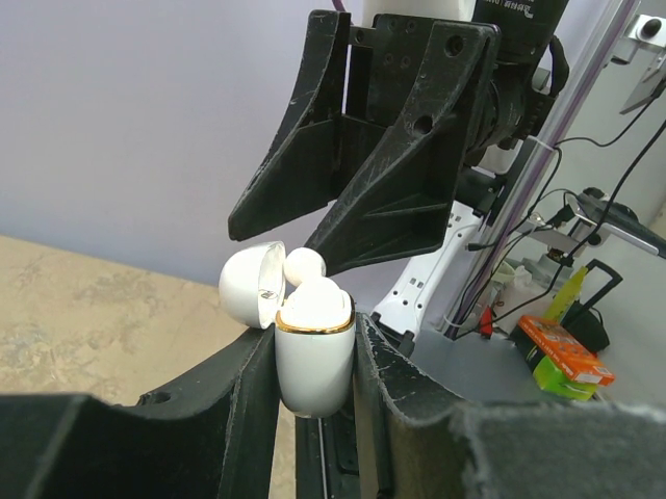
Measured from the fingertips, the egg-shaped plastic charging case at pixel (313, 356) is 42 millimetres away.
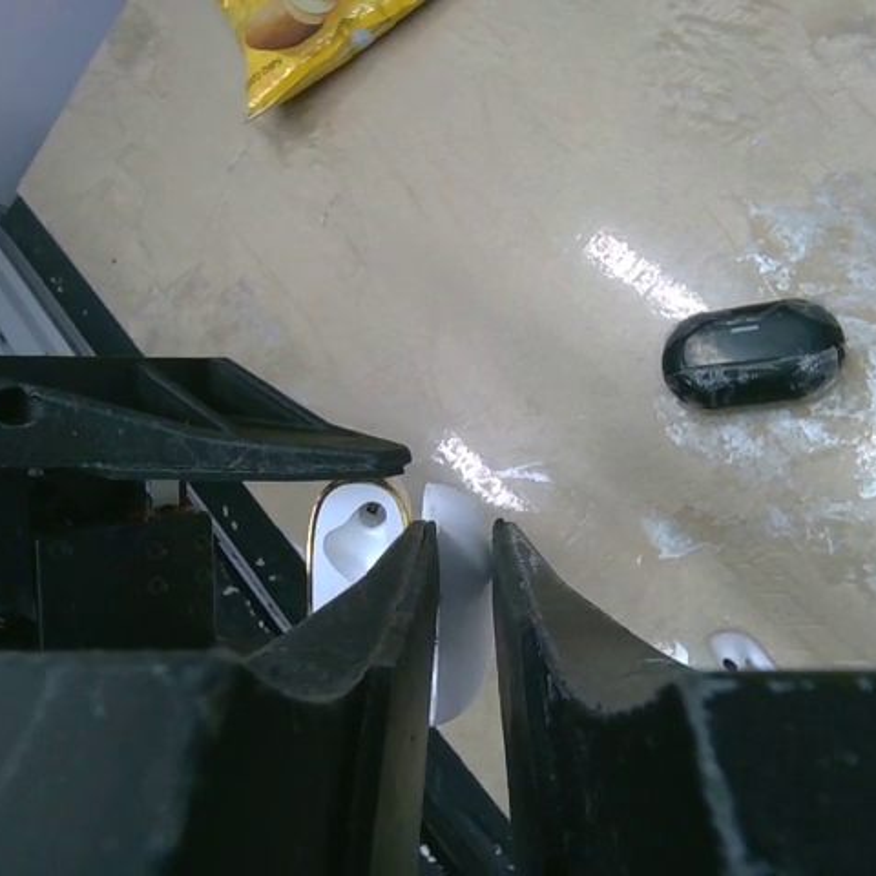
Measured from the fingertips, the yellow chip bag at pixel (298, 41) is 367 millimetres away.
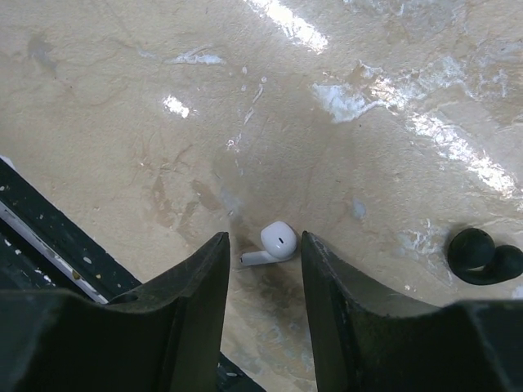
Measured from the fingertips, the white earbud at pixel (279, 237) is 8 millimetres away.
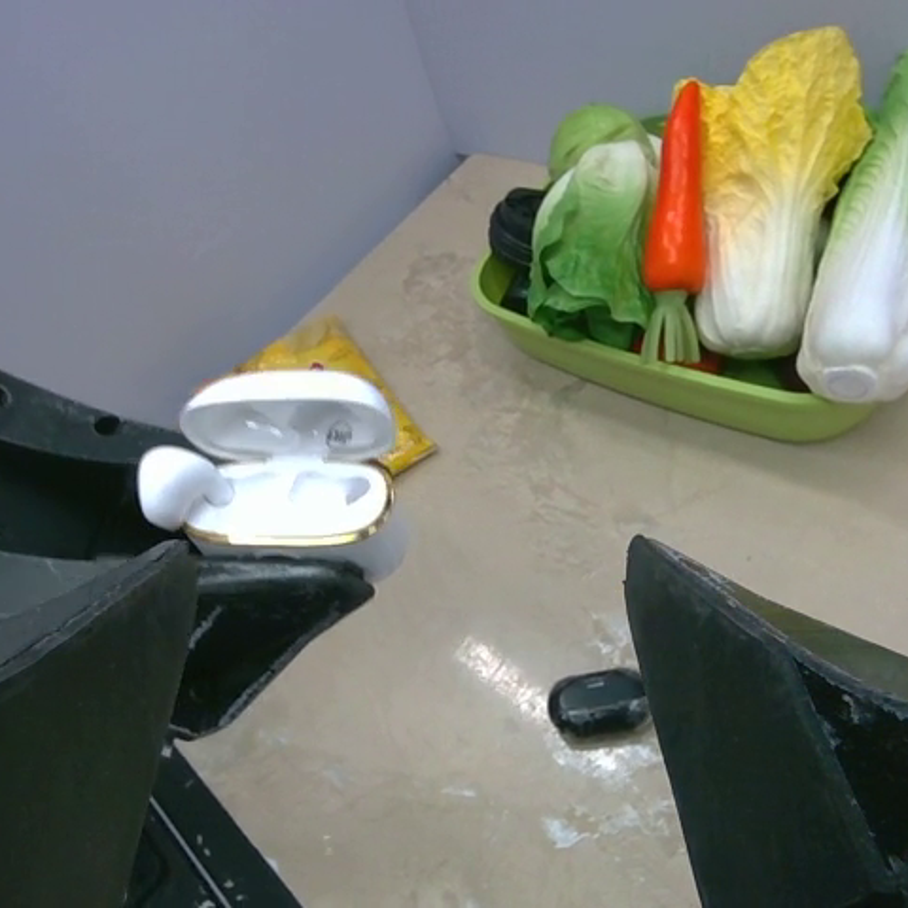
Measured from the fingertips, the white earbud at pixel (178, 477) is 57 millimetres away.
